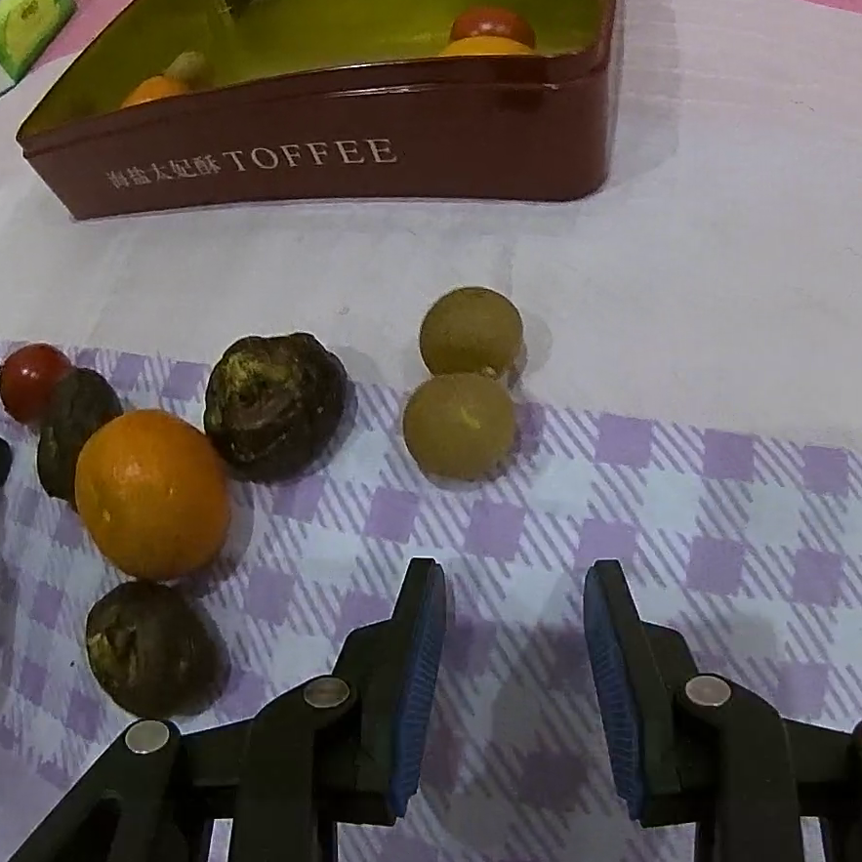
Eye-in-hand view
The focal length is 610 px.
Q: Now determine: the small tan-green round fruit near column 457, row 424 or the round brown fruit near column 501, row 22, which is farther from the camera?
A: the round brown fruit
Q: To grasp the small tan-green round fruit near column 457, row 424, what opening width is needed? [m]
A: 0.025 meters
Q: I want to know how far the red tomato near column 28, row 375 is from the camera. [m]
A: 0.147 meters
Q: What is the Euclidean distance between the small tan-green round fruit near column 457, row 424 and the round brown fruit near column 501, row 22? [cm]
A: 15.1 centimeters
